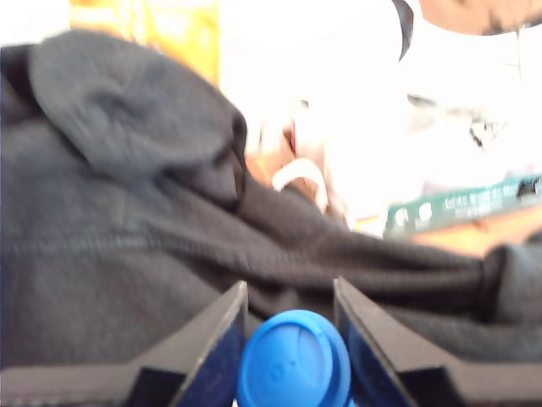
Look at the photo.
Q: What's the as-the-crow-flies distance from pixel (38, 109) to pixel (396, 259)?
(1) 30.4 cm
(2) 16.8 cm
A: (1)
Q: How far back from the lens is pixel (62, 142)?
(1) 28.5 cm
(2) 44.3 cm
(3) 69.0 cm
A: (1)
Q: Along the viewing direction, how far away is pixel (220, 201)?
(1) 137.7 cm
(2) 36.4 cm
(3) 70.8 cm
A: (2)
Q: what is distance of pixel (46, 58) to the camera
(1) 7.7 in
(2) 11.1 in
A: (2)
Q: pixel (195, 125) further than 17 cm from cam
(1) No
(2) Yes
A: (2)
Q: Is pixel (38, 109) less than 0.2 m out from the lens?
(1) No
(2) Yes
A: (1)
